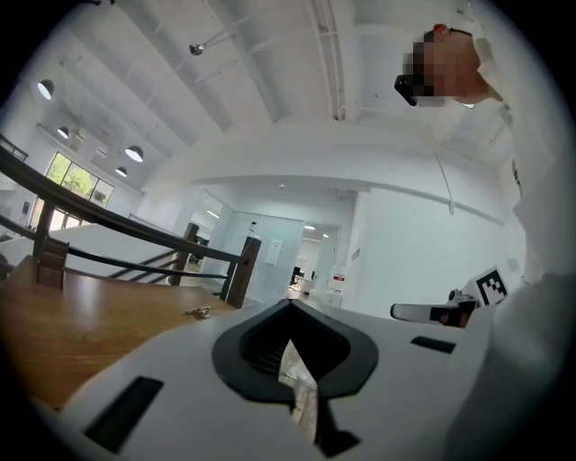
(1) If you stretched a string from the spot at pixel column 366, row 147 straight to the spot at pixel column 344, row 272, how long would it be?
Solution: 6.7 ft
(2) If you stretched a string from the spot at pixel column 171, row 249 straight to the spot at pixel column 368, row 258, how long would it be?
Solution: 9.3 ft
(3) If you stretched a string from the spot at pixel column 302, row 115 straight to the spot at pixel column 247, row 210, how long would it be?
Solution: 10.0 ft
